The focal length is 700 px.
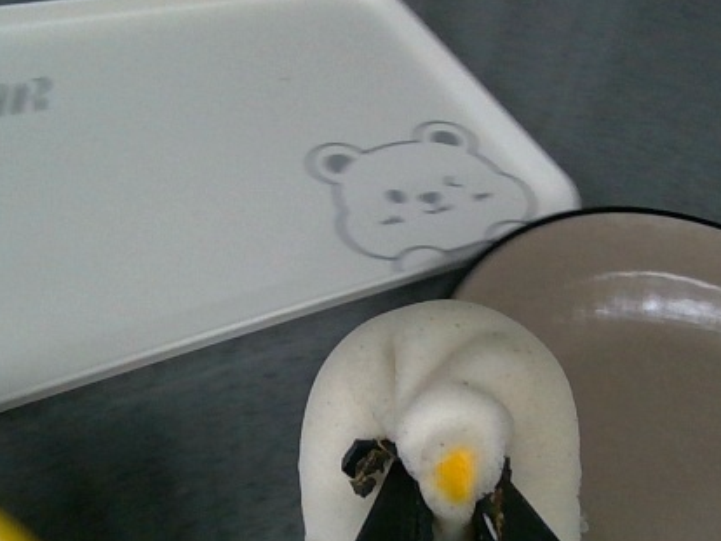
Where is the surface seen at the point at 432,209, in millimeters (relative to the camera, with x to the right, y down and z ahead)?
(37, -31, 359)

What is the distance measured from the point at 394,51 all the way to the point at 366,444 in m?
0.406

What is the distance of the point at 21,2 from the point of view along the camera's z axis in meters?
0.435

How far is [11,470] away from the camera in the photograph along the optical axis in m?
0.234

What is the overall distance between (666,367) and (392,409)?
8.63 inches

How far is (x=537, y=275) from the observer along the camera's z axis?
0.276 metres

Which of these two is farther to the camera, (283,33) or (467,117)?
(283,33)

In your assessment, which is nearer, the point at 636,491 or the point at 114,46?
the point at 636,491

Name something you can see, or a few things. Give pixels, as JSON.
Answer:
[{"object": "bun", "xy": [514, 411]}]

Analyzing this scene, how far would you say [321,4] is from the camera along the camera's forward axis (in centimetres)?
50.1

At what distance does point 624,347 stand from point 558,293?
3.6cm

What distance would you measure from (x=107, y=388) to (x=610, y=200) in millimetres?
277

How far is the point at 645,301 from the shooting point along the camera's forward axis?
0.292 metres

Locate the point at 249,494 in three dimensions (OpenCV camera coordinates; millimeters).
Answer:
(-39, 79, 240)

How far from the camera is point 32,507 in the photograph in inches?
8.93

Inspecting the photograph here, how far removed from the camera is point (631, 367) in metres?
0.276

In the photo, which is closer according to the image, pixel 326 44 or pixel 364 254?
pixel 364 254

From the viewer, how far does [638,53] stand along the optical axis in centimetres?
51.1
